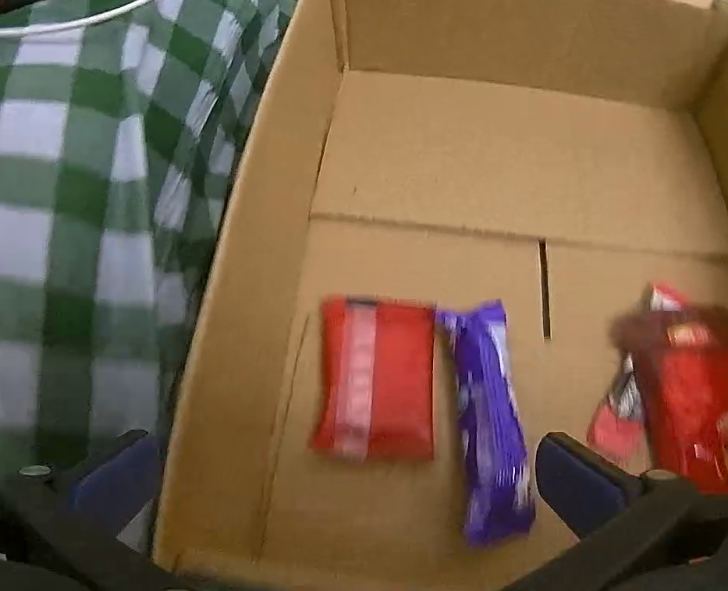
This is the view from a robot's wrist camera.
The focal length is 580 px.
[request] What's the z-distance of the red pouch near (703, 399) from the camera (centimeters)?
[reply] Maybe 25.5 centimeters.
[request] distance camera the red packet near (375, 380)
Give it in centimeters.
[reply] Its depth is about 27.3 centimeters.
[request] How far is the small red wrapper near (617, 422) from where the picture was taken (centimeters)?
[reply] Approximately 26.2 centimeters.
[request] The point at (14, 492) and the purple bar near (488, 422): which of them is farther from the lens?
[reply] My answer is the purple bar near (488, 422).
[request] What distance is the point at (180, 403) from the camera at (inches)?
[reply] The depth is 6.9 inches.
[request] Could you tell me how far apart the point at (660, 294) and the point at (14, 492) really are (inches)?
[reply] They're about 12.3 inches apart.
